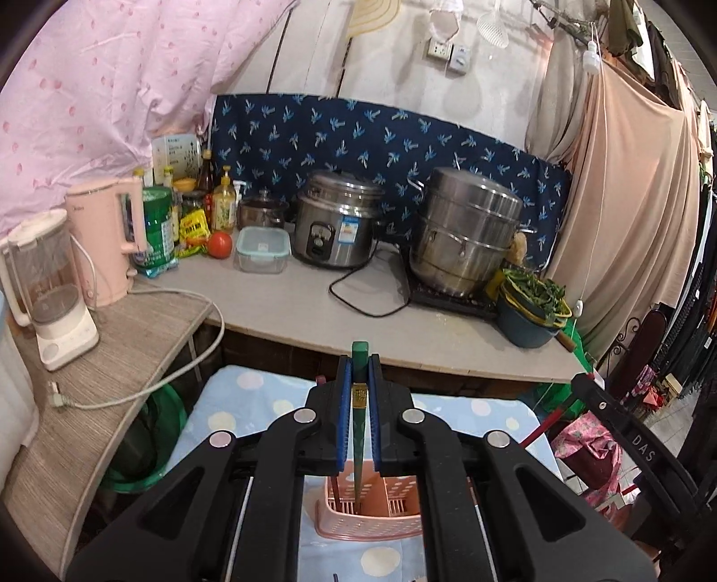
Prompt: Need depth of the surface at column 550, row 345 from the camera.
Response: 0.72m

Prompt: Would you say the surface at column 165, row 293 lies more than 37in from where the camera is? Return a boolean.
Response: false

